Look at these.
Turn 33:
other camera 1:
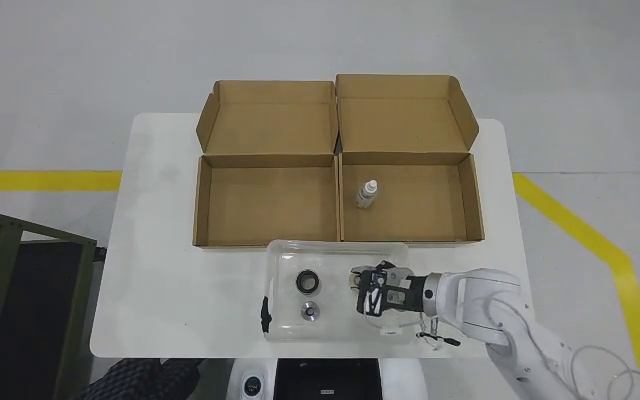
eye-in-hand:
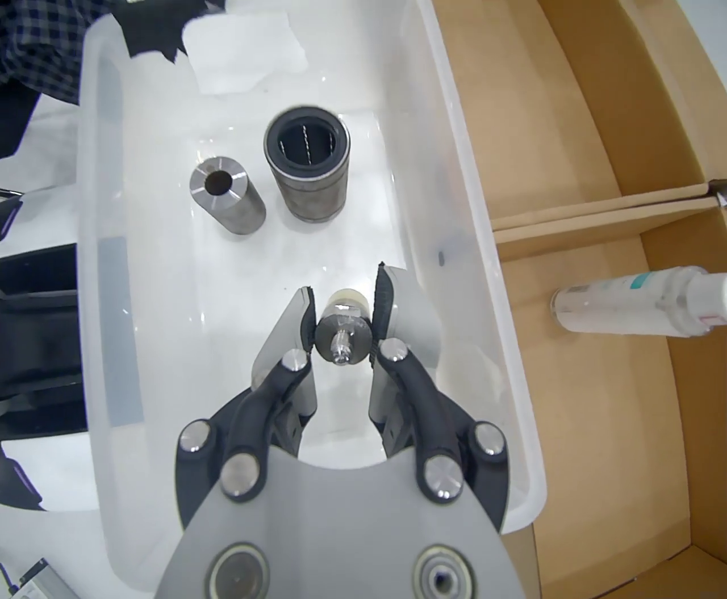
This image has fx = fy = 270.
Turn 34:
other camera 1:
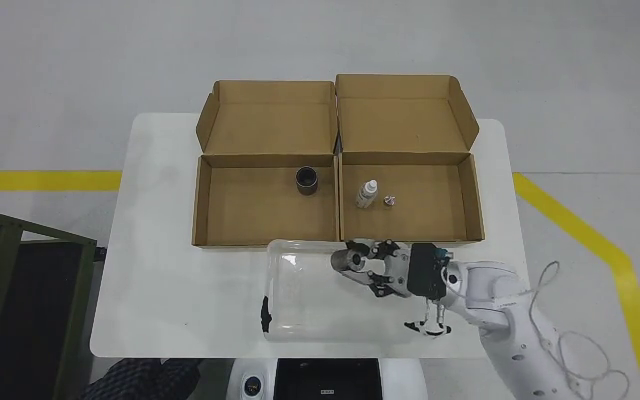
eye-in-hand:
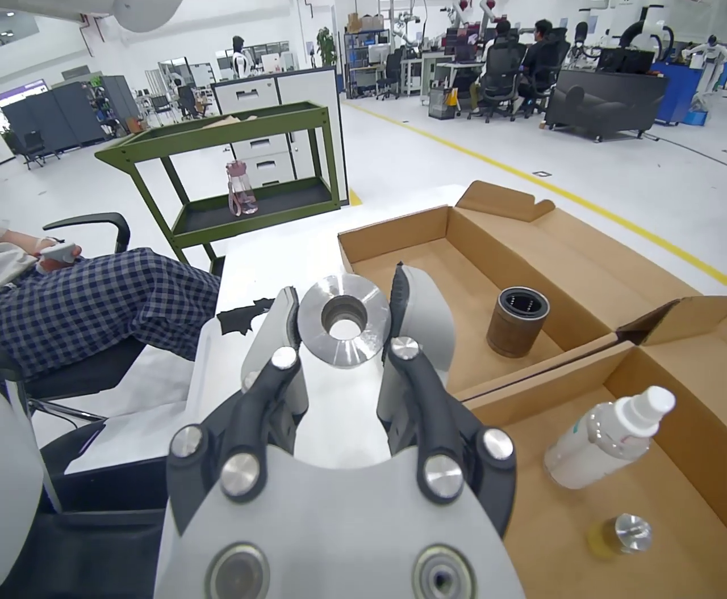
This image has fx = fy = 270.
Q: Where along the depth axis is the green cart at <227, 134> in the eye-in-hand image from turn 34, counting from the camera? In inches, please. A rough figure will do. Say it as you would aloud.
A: Thirty-one inches
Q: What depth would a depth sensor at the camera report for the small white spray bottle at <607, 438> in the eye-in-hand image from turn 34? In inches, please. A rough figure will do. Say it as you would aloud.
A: Six inches
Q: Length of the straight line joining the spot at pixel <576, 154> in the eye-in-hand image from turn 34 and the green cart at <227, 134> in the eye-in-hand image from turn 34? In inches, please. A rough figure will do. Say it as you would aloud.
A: One hundred twenty-three inches
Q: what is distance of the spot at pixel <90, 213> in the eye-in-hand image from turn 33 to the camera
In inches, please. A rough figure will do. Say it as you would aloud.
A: Five inches
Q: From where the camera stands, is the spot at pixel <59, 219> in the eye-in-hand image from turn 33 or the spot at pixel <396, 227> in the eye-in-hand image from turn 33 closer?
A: The spot at pixel <396, 227> in the eye-in-hand image from turn 33
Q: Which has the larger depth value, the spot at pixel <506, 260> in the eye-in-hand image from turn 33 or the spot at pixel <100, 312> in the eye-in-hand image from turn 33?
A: The spot at pixel <506, 260> in the eye-in-hand image from turn 33
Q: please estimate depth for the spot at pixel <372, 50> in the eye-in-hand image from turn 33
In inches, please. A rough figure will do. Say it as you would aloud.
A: Seven inches
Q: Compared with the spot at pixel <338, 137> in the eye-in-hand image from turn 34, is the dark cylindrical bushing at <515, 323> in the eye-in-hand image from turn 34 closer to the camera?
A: Yes
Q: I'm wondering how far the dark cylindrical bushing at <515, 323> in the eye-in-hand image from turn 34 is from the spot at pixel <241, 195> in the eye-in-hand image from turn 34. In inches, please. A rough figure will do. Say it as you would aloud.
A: Forty-seven inches
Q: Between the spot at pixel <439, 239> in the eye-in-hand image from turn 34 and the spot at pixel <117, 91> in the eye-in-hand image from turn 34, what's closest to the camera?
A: The spot at pixel <439, 239> in the eye-in-hand image from turn 34
